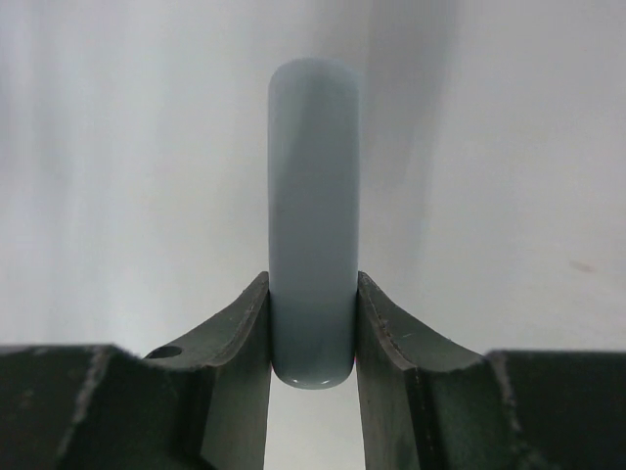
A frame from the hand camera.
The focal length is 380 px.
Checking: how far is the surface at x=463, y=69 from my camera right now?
About 17.9cm.
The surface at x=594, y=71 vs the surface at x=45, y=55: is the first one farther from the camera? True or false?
false
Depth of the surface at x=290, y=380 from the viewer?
12.6cm.
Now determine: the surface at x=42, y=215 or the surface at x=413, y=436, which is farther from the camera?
The surface at x=42, y=215, I'd say.
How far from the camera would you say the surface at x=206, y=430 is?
It's 6.0cm away.
